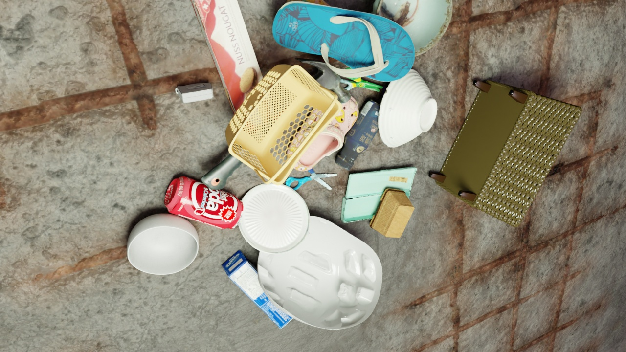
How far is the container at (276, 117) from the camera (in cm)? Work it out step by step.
Edges: (313, 77), (243, 163)
Physical span ~ 18.9 cm
Apparent span = sqrt((313 - 243)**2 + (163 - 77)**2) = 111 px
Focal length ~ 450 px
Distance from the camera = focal length * physical span / apparent span = 450 * 18.9 / 111 = 76.6 cm
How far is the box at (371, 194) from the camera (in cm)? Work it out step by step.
Edges: (341, 220), (416, 168)
Physical span ~ 22.2 cm
Apparent span = sqrt((416 - 341)**2 + (220 - 168)**2) = 91 px
Distance from the camera = focal length * physical span / apparent span = 450 * 22.2 / 91 = 109.8 cm
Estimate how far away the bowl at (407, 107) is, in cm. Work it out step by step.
Edges: (379, 134), (436, 101)
Physical span ~ 14.4 cm
Apparent span = sqrt((436 - 379)**2 + (134 - 101)**2) = 66 px
Distance from the camera = focal length * physical span / apparent span = 450 * 14.4 / 66 = 98.2 cm
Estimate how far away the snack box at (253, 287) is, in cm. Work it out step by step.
Edges: (229, 257), (284, 326)
Physical span ~ 20.5 cm
Apparent span = sqrt((284 - 229)**2 + (326 - 257)**2) = 88 px
Distance from the camera = focal length * physical span / apparent span = 450 * 20.5 / 88 = 104.8 cm
